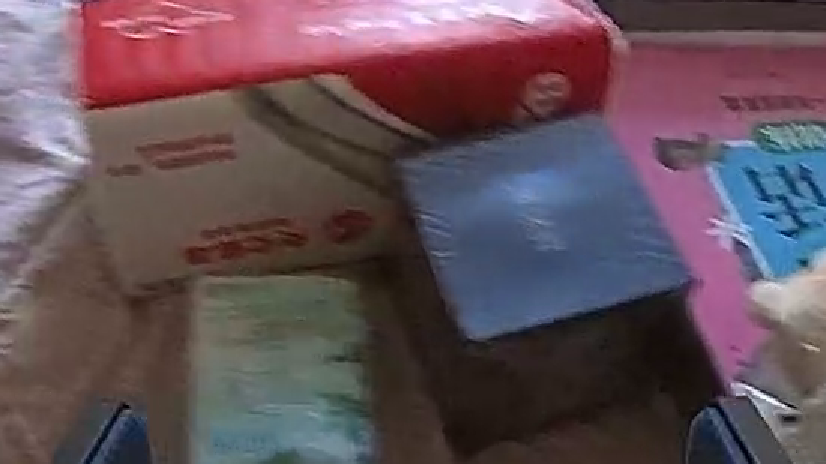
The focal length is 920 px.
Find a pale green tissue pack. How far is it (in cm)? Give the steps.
Pixel: (281, 445)
Endpoints: (192, 400), (370, 400)
Size in pixels = 370 − 192 = 178 px
Actual size ≈ 5.0 cm
Depth = focal length × actual size / size in pixels = 920 × 5.0 / 178 = 25.8 cm
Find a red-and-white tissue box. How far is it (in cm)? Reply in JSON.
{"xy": [256, 113], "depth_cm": 26.9}
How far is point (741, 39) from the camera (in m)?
0.426
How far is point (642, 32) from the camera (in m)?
0.410
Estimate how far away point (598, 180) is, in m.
0.285
